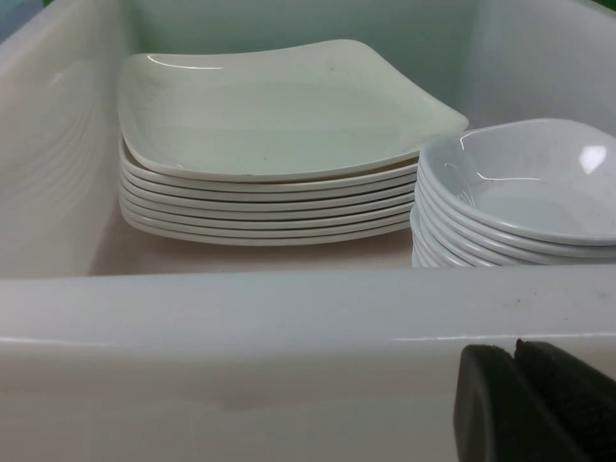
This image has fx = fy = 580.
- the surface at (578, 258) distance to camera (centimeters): 26
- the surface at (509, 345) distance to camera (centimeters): 14
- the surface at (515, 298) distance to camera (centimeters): 15
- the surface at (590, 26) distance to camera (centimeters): 41
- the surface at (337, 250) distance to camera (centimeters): 40
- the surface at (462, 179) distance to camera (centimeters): 33
